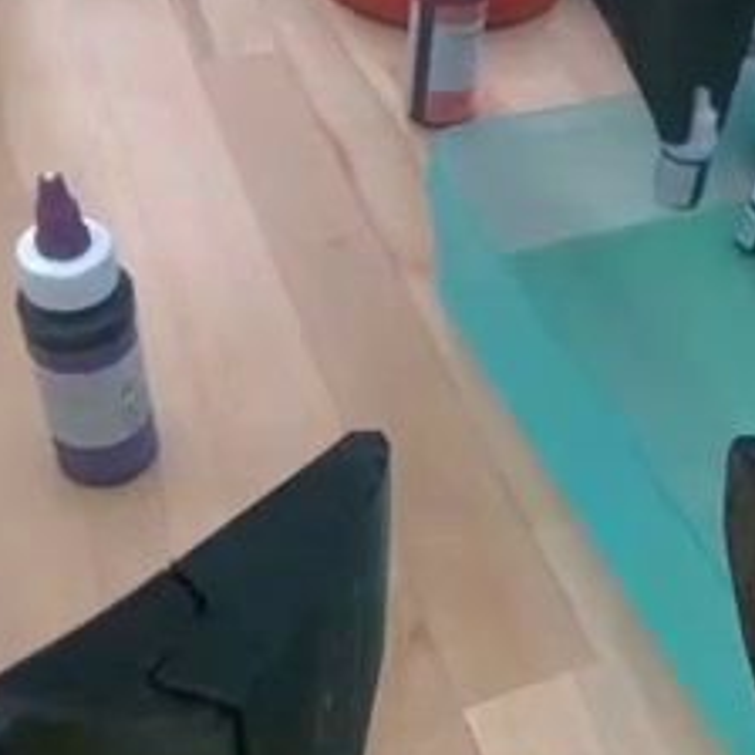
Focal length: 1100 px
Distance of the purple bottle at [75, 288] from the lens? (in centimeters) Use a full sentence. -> Along the camera's viewing axis, the purple bottle at [75, 288] is 31.5 centimeters out.
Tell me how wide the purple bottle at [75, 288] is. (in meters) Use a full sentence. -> The purple bottle at [75, 288] is roughly 0.031 meters across.
